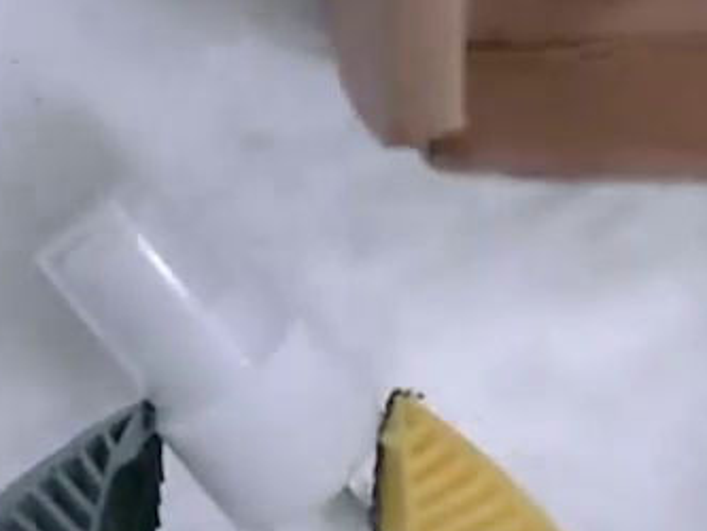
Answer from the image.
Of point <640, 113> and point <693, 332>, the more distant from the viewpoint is point <693, 332>.
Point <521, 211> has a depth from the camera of 13.8cm.
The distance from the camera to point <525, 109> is 9.3cm.
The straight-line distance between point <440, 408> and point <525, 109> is 6.3cm.
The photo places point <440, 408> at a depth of 14.4cm.
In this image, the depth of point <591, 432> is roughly 14.7cm.
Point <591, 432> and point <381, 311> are 3.7cm apart.
